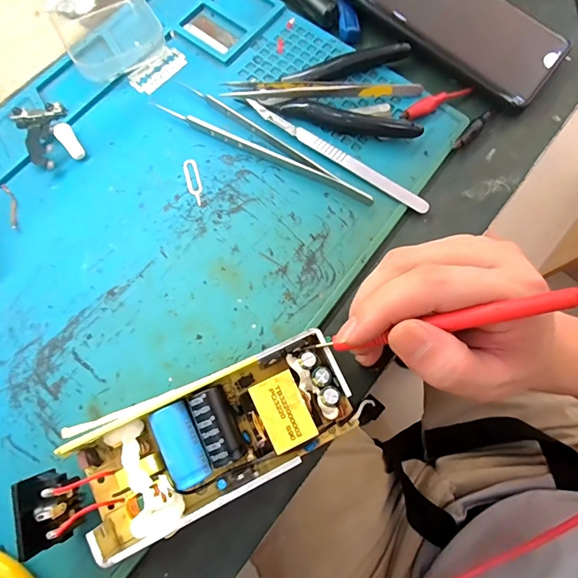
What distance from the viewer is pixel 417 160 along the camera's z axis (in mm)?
262

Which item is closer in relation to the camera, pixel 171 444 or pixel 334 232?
pixel 171 444

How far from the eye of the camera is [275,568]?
0.386 meters

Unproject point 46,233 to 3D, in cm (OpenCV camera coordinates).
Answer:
(-14.6, -3.4, 24.1)

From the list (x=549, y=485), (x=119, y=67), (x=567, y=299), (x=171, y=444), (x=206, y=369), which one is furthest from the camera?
(x=549, y=485)

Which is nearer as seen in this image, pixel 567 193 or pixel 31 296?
pixel 31 296

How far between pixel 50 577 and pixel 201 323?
13.9 cm

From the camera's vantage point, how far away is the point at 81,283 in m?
0.233

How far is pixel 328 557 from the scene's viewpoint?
374mm

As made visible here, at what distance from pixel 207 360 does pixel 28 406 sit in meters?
0.096

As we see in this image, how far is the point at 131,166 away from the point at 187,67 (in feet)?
0.280

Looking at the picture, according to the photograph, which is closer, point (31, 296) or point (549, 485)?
point (31, 296)

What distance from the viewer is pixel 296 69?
0.925 feet

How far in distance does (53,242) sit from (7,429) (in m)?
0.106

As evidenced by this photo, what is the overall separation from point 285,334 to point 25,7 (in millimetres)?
309

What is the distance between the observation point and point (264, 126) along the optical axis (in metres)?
0.260

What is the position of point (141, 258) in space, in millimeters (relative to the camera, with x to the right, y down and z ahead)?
(-88, -18, 239)

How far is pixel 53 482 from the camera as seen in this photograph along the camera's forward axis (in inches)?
6.99

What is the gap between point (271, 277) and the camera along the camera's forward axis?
23.7cm

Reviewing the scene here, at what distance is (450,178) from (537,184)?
3.881 feet

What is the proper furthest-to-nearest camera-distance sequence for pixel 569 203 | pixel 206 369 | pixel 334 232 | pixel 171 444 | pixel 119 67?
pixel 569 203 → pixel 119 67 → pixel 334 232 → pixel 206 369 → pixel 171 444

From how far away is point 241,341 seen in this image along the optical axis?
0.226 metres

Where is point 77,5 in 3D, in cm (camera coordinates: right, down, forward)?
(-15.4, -20.6, 29.1)
